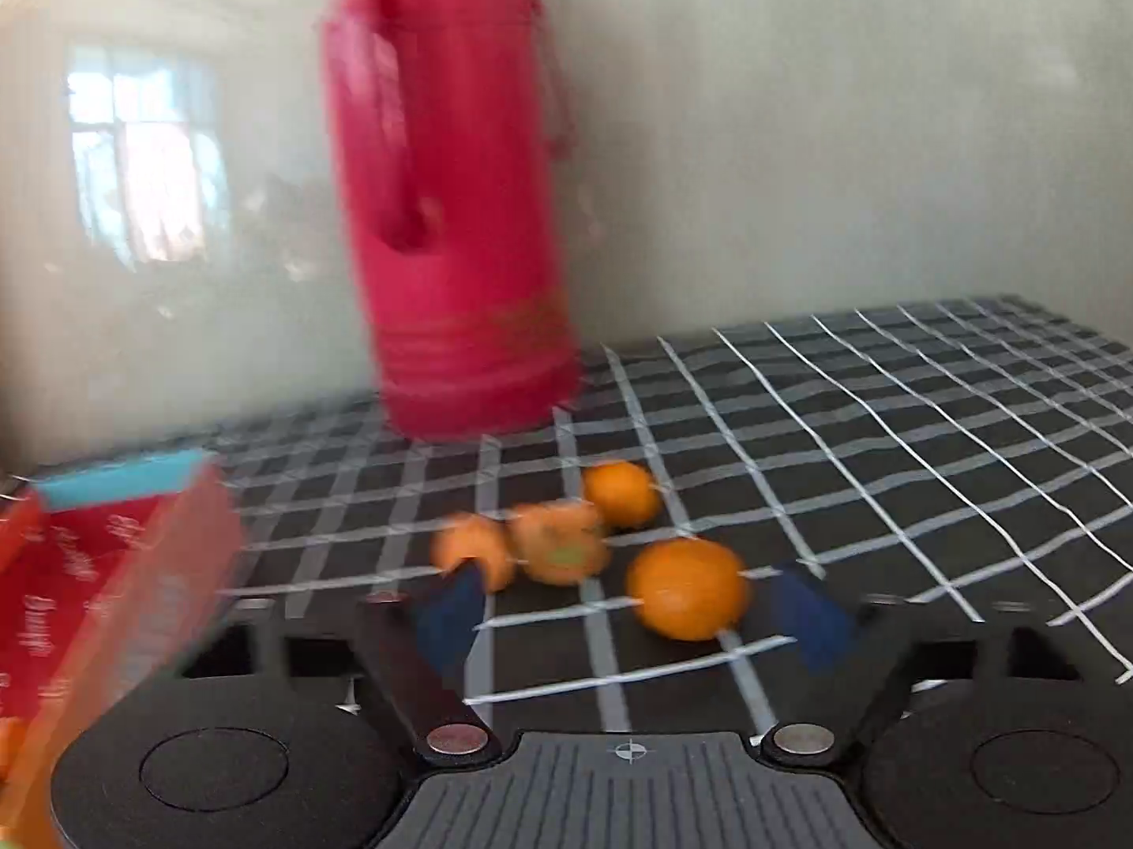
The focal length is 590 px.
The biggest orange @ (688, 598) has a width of 4.4cm.
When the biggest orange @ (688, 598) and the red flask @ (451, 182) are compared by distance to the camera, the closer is the biggest orange.
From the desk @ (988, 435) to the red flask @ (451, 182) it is 34.6cm.
